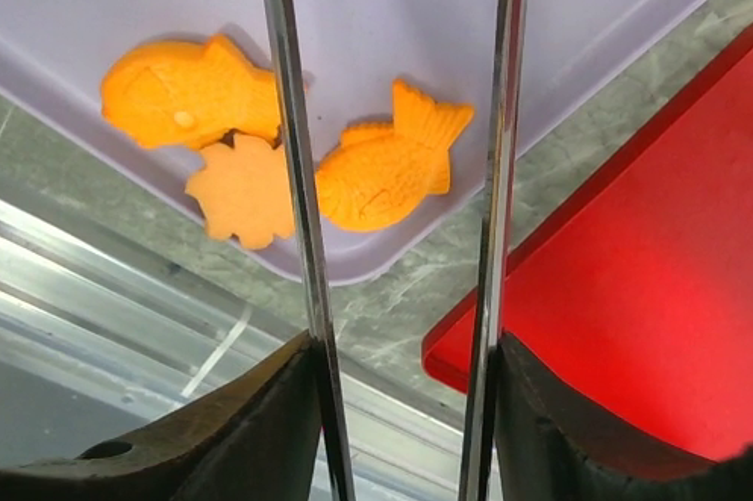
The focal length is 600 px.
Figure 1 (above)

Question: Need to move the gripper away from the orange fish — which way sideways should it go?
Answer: Right

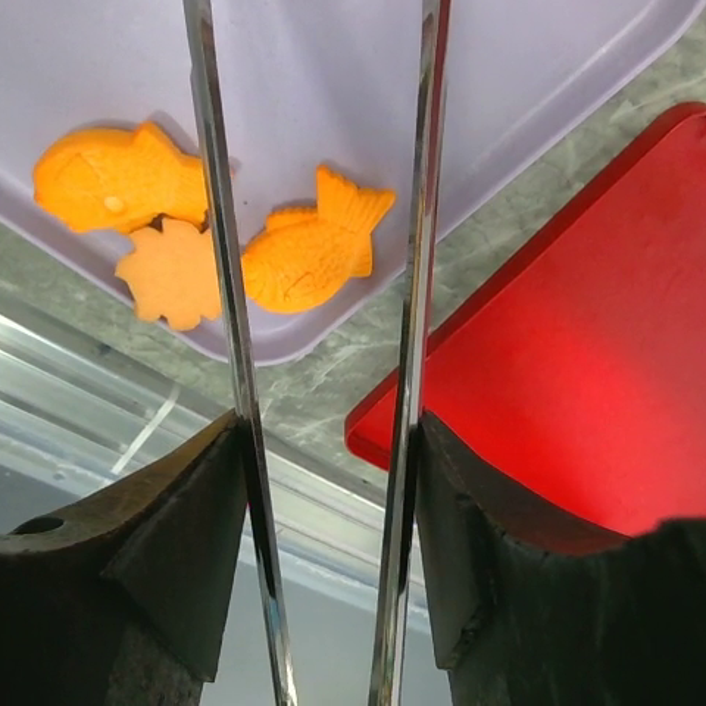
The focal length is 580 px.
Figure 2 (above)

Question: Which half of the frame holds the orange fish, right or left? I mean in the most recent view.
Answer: Left

